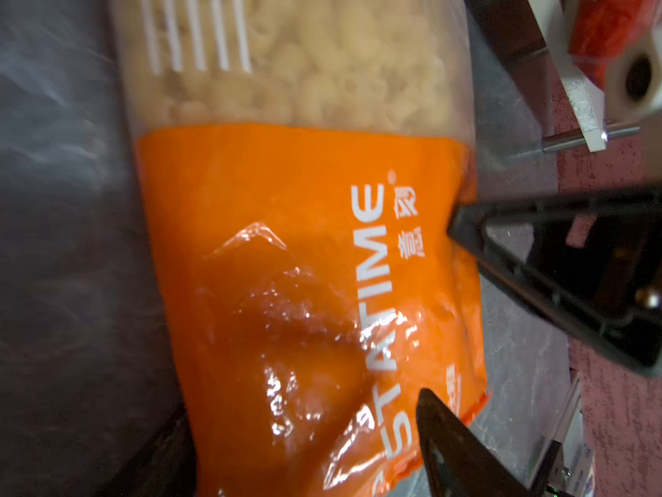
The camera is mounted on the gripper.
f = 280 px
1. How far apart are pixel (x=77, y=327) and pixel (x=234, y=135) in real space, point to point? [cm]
Around 6.7 centimeters, point to point.
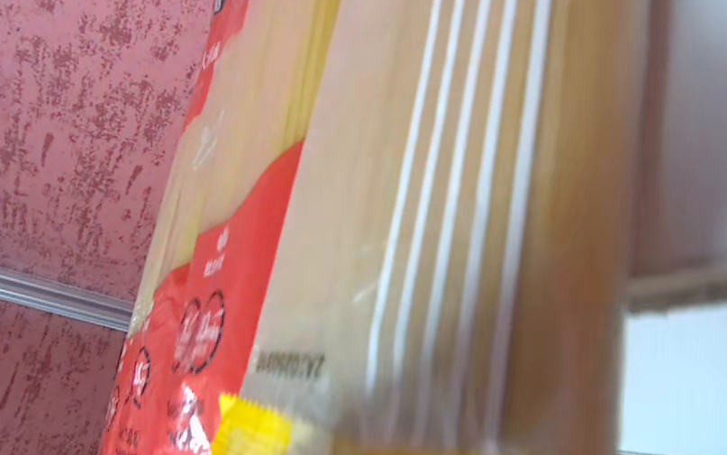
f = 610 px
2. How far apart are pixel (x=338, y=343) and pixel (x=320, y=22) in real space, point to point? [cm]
Around 9.6 centimeters, point to point.
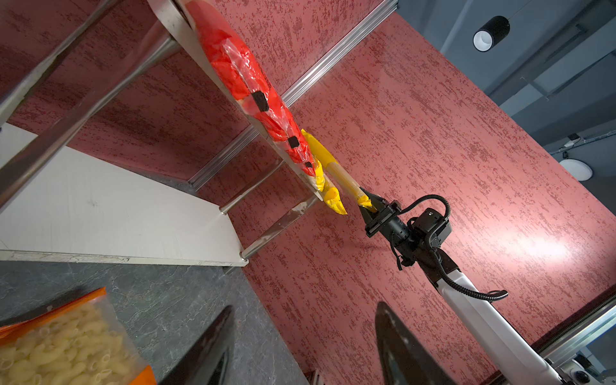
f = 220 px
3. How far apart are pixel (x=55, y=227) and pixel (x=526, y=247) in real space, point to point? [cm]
Around 101.9 centimeters, point to point.
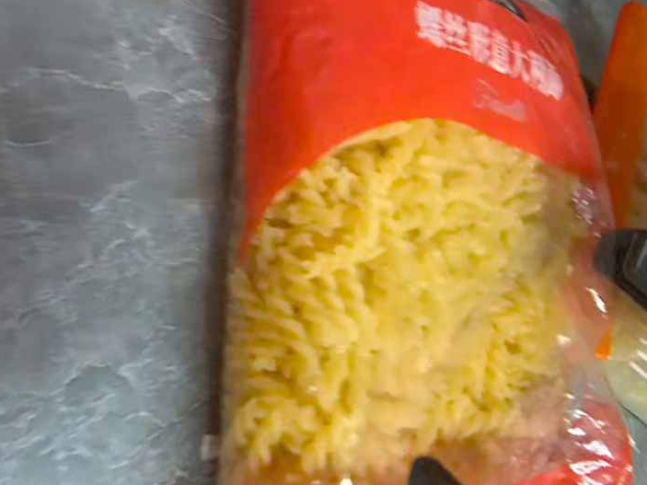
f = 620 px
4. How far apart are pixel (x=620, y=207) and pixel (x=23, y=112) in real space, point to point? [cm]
Around 28.5 centimeters, point to point.
